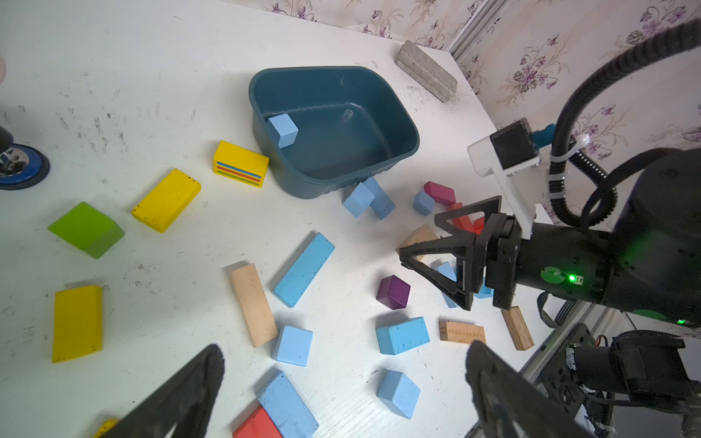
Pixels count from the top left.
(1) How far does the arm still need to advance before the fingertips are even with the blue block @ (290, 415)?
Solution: 6.3 cm
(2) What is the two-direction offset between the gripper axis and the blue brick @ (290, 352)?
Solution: left by 5.3 cm and down by 12.8 cm
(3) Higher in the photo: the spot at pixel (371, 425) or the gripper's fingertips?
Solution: the gripper's fingertips
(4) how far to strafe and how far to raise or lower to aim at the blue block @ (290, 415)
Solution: left by 5.2 cm and down by 17.1 cm
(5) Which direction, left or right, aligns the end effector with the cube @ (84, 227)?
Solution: left
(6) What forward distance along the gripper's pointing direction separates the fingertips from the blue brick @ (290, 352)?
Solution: 9.3 cm
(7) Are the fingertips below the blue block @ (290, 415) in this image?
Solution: no
